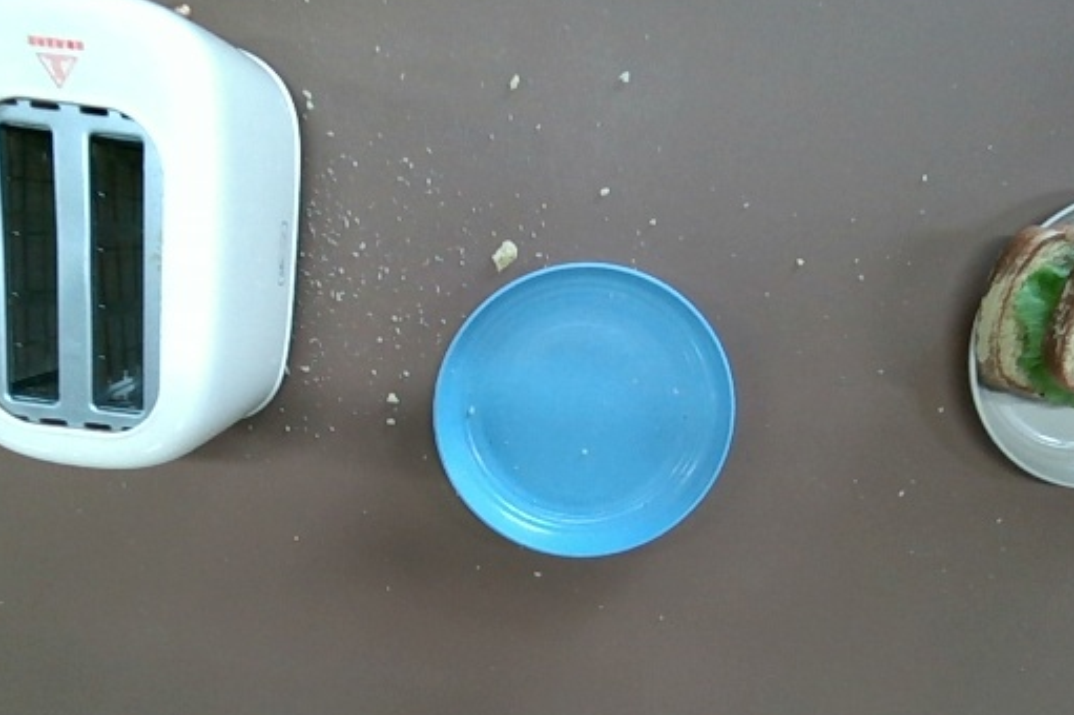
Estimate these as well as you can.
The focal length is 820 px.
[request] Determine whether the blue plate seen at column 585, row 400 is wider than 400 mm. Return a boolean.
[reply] False
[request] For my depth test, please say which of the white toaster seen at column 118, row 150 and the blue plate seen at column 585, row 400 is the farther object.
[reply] The blue plate
